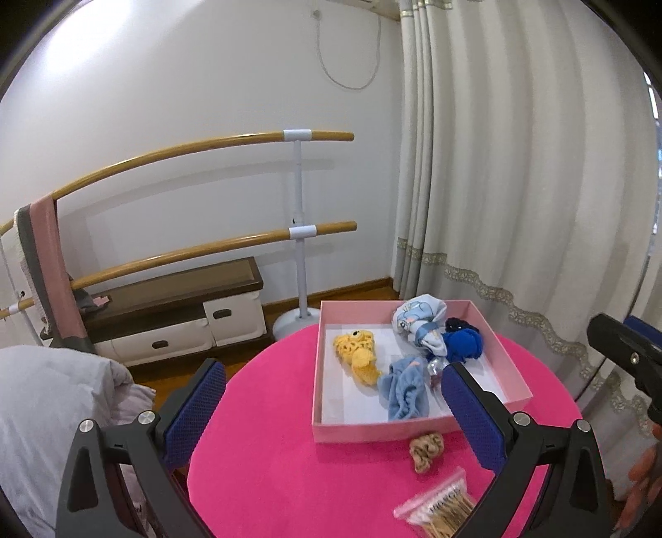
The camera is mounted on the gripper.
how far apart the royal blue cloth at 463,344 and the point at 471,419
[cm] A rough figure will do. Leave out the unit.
35
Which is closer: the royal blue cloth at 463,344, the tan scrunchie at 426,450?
tan scrunchie
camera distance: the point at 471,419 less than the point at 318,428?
yes
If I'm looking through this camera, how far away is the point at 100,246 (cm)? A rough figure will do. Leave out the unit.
108
